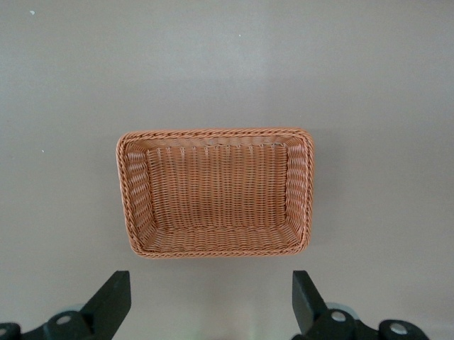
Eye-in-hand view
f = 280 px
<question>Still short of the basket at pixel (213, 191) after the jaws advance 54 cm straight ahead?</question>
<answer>Nope.</answer>
